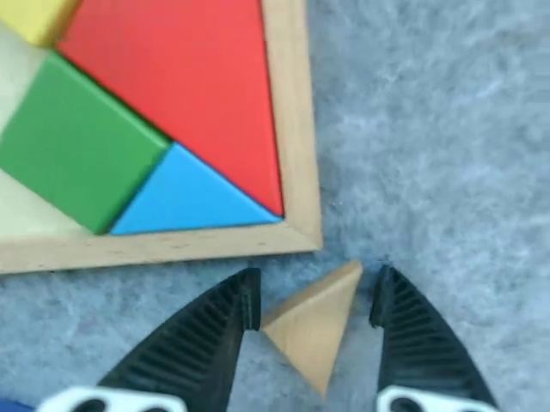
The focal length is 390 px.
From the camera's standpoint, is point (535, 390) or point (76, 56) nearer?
point (76, 56)

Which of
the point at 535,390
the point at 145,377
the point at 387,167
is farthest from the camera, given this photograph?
the point at 535,390

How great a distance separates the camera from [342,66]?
0.311 ft

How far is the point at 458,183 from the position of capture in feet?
0.339

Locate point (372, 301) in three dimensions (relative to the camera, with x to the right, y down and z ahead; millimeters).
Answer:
(27, 29, 117)

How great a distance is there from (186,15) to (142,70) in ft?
0.053

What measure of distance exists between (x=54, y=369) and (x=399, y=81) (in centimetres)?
14.6

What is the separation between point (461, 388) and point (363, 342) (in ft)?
0.158

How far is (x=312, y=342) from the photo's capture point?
0.116 meters

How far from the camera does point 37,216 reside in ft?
0.370

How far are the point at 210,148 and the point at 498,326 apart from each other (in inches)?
3.97

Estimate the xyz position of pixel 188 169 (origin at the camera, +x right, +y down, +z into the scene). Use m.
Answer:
(-0.024, -0.009, 0.098)

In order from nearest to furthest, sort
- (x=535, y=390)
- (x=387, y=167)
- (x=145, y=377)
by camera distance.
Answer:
(x=145, y=377) → (x=387, y=167) → (x=535, y=390)

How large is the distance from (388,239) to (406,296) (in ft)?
0.055

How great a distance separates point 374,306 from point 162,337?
0.058 m

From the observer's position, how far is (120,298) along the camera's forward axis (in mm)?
125

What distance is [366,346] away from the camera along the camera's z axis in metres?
0.126

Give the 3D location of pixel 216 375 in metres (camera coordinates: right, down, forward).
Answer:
(-0.015, 0.037, 0.084)

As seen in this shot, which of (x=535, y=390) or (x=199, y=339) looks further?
(x=535, y=390)

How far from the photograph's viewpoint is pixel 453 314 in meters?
0.119

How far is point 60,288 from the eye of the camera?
4.94 inches

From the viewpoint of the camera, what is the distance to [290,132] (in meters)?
0.095
